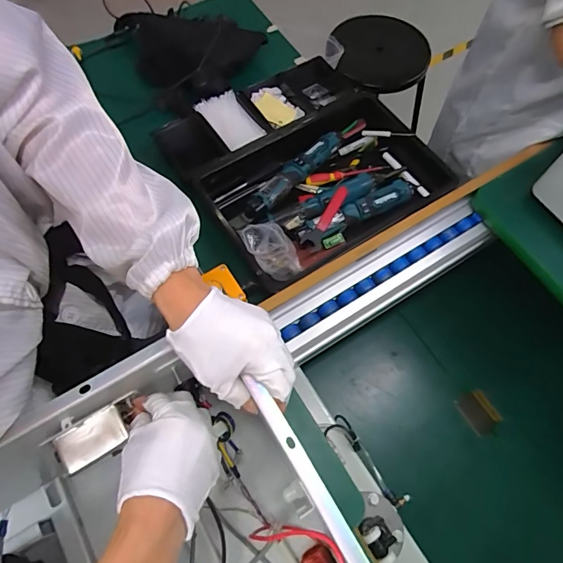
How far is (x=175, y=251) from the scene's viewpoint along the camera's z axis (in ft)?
1.186

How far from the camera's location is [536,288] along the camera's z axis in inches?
38.14

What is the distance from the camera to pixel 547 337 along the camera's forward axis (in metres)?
0.955

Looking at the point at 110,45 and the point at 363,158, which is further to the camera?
the point at 110,45

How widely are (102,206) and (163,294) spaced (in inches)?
3.57

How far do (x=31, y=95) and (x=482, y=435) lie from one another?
39.98 inches

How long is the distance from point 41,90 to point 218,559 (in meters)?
0.518

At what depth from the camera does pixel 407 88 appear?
1.229m

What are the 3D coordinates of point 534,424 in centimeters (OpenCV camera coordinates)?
(55.8, 31.4, 91.6)

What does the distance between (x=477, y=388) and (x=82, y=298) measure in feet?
2.873

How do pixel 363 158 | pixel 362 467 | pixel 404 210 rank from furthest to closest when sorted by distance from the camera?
1. pixel 363 158
2. pixel 404 210
3. pixel 362 467

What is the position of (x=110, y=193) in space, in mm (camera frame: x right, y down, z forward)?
(-146, -76, 357)

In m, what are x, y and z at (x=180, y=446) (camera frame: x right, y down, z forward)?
(-0.084, 0.138, 0.347)

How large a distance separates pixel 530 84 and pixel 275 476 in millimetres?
763

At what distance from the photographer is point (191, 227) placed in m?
0.399

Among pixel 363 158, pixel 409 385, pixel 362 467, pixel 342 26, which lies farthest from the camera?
pixel 342 26

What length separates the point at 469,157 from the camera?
2.931ft

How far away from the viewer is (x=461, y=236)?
755 millimetres

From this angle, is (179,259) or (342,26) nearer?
(179,259)

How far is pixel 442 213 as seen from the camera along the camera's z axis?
2.476 ft

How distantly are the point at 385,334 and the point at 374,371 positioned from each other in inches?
3.70

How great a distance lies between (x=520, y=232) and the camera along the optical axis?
2.394 feet

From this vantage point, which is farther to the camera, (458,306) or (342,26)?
(342,26)
